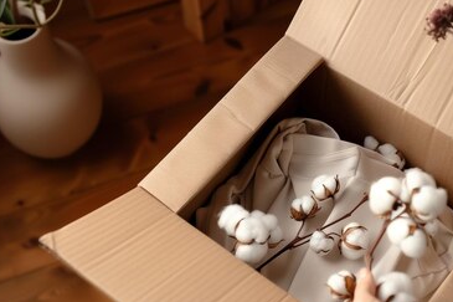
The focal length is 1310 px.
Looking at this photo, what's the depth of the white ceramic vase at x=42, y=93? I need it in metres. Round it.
about 1.9 m
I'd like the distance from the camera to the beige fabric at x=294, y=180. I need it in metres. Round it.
about 1.5 m
